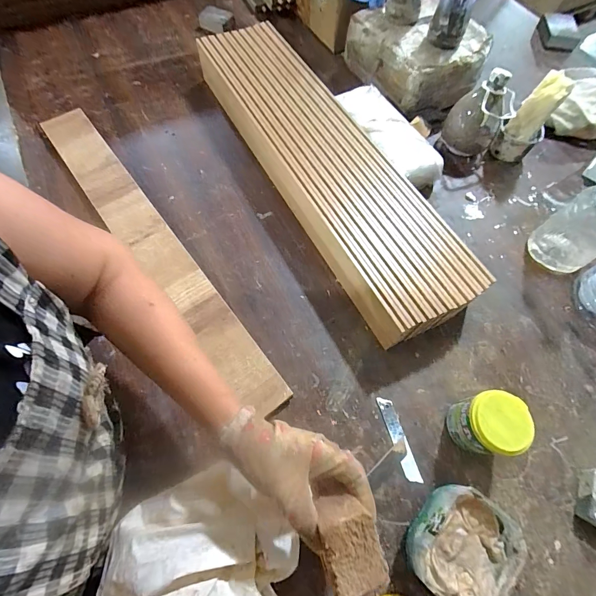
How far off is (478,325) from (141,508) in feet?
1.58

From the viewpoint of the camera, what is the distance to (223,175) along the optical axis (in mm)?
602

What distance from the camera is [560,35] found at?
73.1cm

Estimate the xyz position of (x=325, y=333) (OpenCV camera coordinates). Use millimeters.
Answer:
(39, 51, 479)

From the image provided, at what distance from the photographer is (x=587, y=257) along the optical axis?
49.8 centimetres

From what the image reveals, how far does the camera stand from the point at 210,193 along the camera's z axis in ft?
1.90

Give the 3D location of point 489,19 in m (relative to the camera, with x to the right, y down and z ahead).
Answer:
(0.434, -0.631, 0.763)

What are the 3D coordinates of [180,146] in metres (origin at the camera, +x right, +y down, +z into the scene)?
(-0.218, -0.281, 0.624)

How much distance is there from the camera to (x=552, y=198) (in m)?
0.58

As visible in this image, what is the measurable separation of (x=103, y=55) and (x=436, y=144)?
726 millimetres

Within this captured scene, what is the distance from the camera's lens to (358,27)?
62.6 centimetres

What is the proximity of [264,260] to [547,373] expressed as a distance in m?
0.43

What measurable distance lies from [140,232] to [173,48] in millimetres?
506

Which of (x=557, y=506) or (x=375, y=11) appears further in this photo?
(x=375, y=11)

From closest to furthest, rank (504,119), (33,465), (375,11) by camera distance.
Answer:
(33,465) → (504,119) → (375,11)

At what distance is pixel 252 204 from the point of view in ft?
1.85

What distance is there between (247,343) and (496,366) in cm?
34.3

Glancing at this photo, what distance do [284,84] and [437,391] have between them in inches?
22.39

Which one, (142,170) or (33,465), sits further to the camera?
(142,170)

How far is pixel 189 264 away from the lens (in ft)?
1.64

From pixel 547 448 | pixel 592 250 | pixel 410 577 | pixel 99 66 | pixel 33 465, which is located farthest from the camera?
pixel 99 66

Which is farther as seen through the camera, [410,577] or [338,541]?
[410,577]

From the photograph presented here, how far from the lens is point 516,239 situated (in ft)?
1.79
